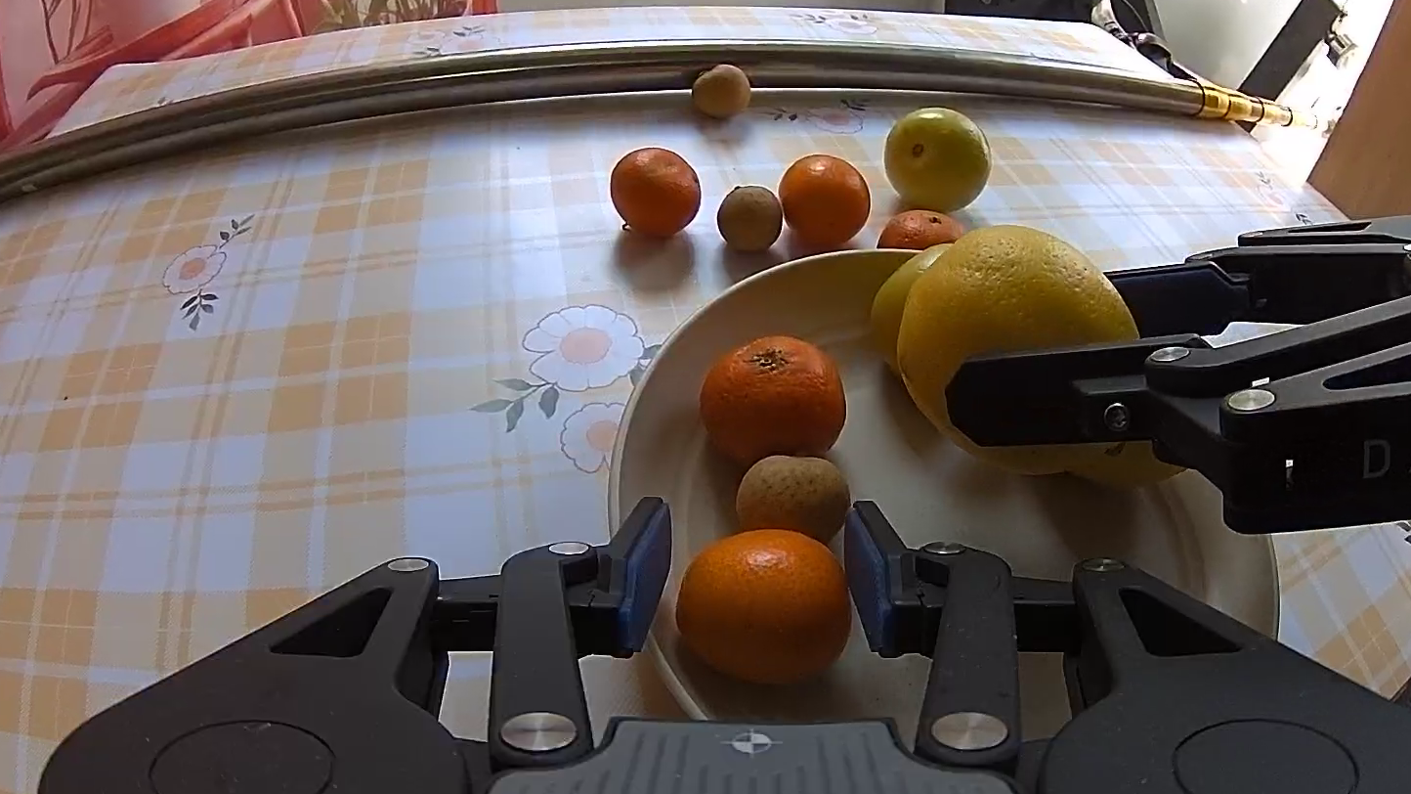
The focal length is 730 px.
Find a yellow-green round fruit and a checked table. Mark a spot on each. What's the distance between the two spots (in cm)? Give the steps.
Yellow-green round fruit: at (936, 159), depth: about 29.7 cm
Checked table: at (279, 319), depth: about 22.5 cm
Offset across the image: about 25.8 cm
Depth offset = 29.7 - 22.5 = 7.2 cm
Total distance = sqrt(offset across the image^2 + depth offset^2) = sqrt(25.8^2 + 7.2^2) = 26.8 cm
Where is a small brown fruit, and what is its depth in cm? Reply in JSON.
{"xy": [792, 497], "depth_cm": 17.3}
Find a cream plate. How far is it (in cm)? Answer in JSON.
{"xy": [670, 368], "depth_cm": 20.0}
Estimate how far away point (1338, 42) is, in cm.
64.5
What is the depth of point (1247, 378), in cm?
9.7
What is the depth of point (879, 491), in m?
0.206
